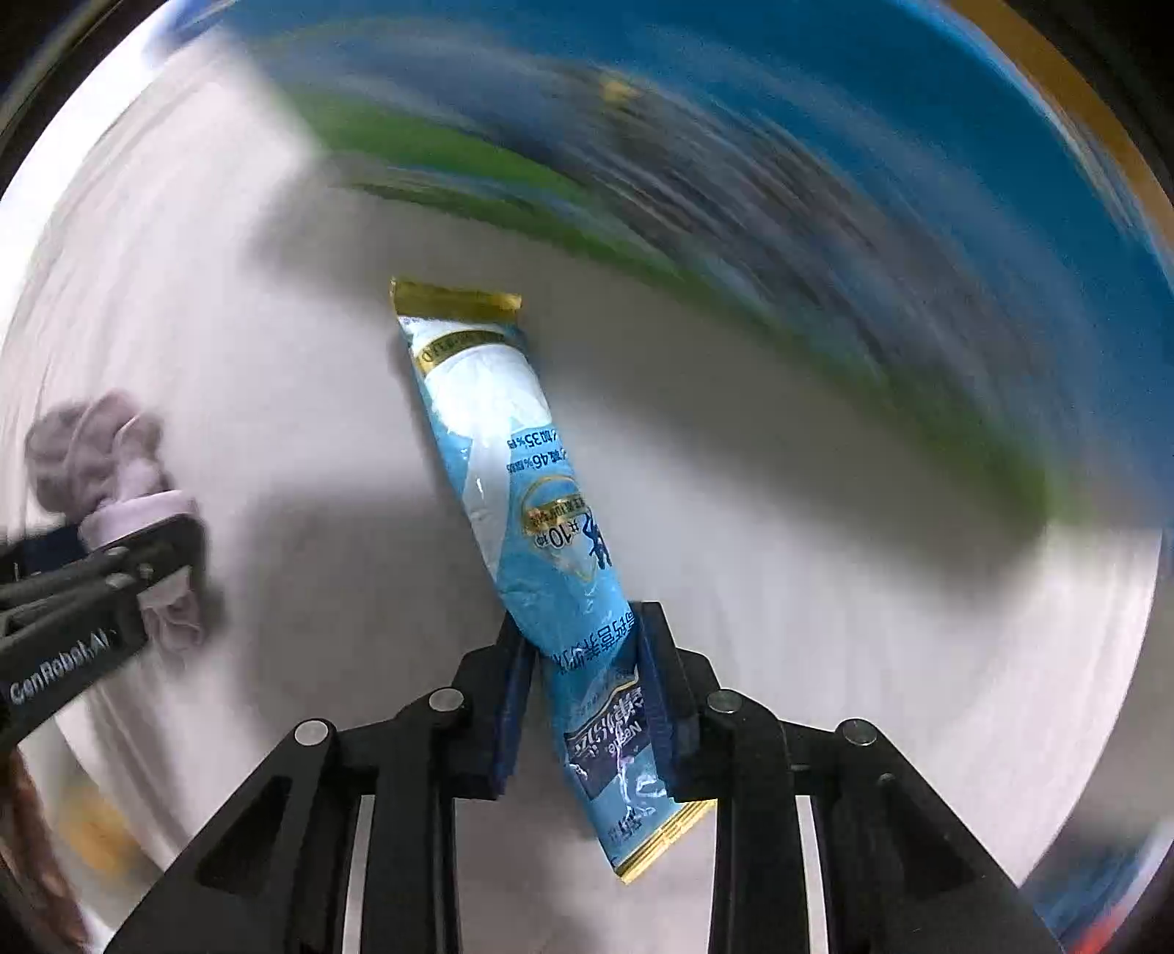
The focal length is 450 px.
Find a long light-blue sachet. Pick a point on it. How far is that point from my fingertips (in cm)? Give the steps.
Where the fingertips would meet: pixel (586, 627), depth ≈ 12.9 cm
Long light-blue sachet: pixel (514, 478), depth ≈ 10.8 cm
Forward = object depth − fingertip depth = 10.8 − 12.9 = -2.1 cm
Right of the fingertips ≈ -1.7 cm
Down from the fingertips ≈ -4.2 cm
Distance = √(forward² + right² + down²) = √((-2.1)² + (-1.7)² + (-4.2)²) = 5.0 cm
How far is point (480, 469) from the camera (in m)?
0.11
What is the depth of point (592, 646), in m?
0.10
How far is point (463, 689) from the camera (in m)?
0.08
